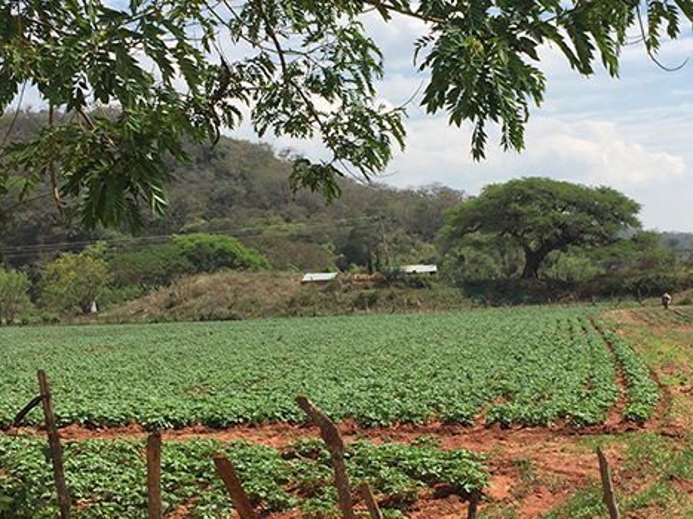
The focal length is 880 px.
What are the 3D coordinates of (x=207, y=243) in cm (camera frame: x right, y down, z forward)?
(-1005, -113, 6462)

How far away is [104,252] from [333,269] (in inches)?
663

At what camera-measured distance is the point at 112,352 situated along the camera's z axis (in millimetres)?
27689

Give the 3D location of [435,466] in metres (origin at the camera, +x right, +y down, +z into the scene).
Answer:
(0.83, 1.91, 8.07)

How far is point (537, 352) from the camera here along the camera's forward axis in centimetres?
1927

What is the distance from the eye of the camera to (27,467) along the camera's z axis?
23.4 feet

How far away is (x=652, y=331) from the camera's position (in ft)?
89.5

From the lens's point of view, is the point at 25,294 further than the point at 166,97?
Yes

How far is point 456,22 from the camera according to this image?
10.1 feet

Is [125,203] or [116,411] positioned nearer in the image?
[125,203]

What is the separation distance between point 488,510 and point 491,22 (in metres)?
5.12

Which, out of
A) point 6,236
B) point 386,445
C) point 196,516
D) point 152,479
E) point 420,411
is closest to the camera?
point 152,479

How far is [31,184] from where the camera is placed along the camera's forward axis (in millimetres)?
3833

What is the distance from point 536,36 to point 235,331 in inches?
1318

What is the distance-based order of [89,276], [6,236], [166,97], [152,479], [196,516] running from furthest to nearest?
[6,236]
[89,276]
[196,516]
[166,97]
[152,479]

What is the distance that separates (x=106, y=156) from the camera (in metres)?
3.12

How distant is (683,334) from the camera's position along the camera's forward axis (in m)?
25.4

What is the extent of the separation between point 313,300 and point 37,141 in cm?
4782

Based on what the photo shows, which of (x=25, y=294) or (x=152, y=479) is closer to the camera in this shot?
(x=152, y=479)

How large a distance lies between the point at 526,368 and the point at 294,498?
31.6 ft

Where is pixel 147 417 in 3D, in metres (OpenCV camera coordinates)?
(-2.69, 2.15, 12.16)

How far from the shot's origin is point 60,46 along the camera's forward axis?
11.0ft

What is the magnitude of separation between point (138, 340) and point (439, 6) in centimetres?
3098
